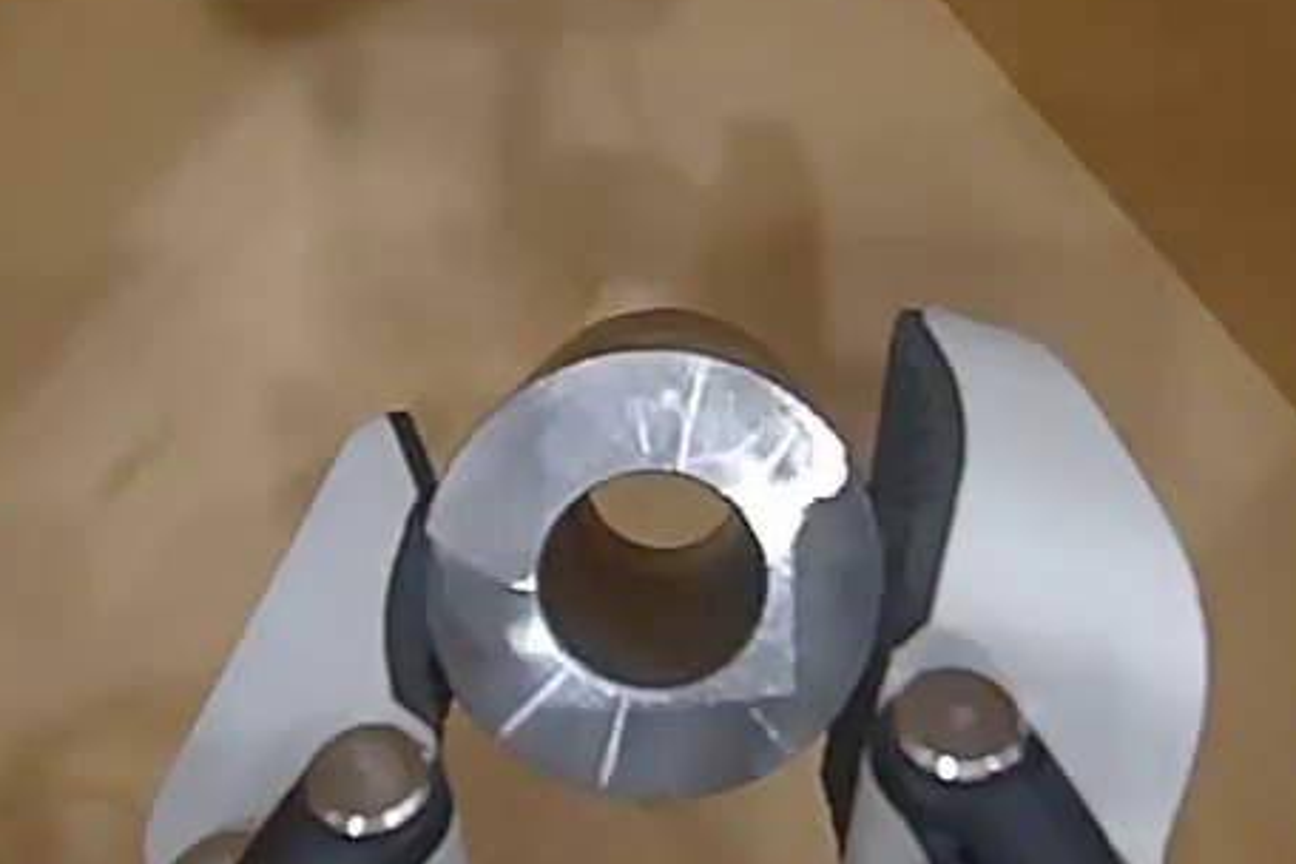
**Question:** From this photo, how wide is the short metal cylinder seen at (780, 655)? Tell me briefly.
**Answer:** The short metal cylinder seen at (780, 655) measures 36 mm across.

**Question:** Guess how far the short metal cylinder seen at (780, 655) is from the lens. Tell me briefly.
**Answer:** The camera is separated from the short metal cylinder seen at (780, 655) by 110 mm.

